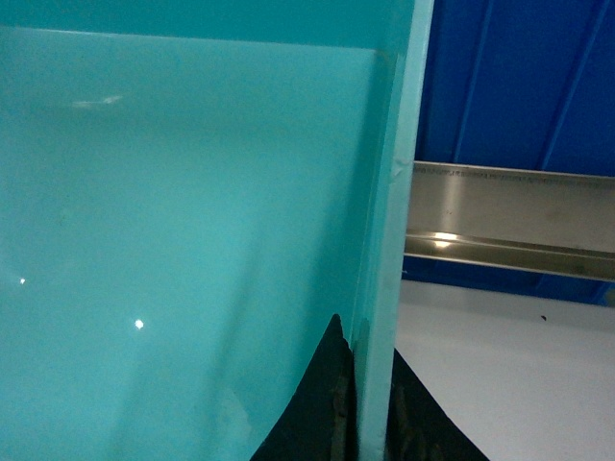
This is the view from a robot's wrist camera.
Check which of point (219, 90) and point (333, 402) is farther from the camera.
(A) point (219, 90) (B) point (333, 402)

(A)

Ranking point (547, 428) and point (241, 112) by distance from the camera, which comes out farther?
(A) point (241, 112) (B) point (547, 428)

(B)

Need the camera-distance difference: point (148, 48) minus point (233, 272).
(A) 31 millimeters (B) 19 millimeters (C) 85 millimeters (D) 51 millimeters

(A)

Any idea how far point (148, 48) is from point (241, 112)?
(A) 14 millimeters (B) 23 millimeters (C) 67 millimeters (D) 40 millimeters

(C)

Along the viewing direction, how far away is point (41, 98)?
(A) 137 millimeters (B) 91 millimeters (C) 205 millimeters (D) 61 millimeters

(C)

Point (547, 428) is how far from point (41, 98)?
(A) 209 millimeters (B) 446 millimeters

(B)

